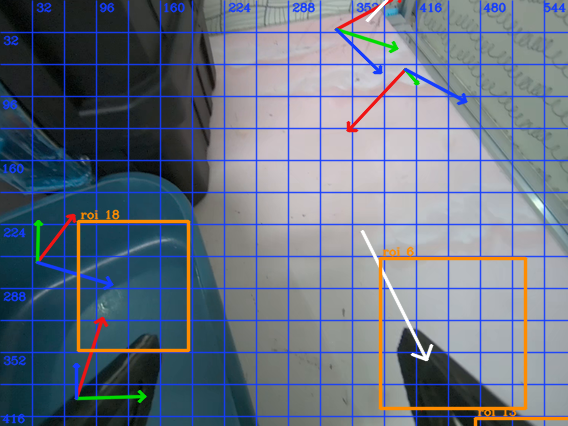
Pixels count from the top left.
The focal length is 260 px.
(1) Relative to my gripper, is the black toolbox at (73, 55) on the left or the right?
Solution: left
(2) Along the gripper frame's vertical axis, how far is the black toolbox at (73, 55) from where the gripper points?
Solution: up: 90 mm
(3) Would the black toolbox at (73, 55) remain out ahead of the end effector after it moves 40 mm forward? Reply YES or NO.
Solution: YES
